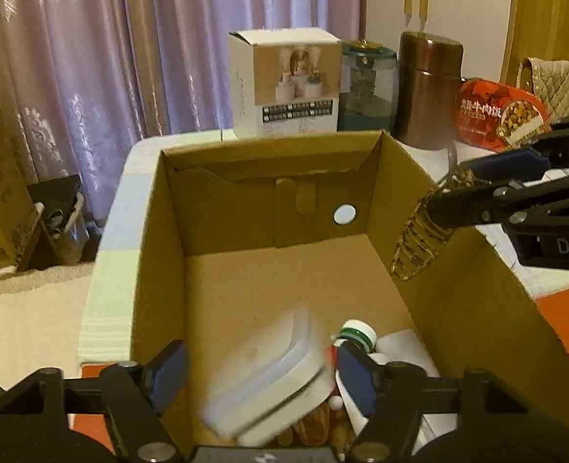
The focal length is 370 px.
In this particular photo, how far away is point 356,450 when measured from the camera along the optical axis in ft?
0.19

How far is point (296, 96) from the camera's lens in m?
0.49

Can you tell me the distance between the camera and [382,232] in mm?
371

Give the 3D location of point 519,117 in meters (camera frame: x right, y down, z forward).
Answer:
(0.441, -0.220, 0.562)

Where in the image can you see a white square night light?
(270, 387)

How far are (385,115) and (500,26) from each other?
415mm

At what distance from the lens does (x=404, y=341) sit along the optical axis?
0.936 ft

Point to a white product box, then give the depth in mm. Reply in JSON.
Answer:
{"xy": [283, 84], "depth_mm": 468}

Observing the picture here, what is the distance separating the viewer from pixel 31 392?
0.07 metres

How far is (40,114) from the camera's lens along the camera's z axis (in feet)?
4.00

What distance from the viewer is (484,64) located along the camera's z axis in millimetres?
696

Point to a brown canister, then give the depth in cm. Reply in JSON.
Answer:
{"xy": [430, 89], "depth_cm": 53.3}

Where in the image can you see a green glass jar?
[367,89]

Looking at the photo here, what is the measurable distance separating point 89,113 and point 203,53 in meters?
0.52

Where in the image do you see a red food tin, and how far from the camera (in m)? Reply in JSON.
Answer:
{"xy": [499, 114], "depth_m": 0.573}

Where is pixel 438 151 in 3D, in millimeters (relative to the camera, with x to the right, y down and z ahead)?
(269, -141, 588)

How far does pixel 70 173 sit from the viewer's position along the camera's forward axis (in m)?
1.44

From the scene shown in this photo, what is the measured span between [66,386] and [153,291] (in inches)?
5.21

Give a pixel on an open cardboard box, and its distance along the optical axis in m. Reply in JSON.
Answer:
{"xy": [274, 162], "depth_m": 0.327}

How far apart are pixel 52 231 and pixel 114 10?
85.2cm

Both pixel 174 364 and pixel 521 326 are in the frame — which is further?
pixel 521 326

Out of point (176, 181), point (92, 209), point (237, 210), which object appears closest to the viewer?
point (176, 181)

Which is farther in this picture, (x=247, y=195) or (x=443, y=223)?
(x=247, y=195)
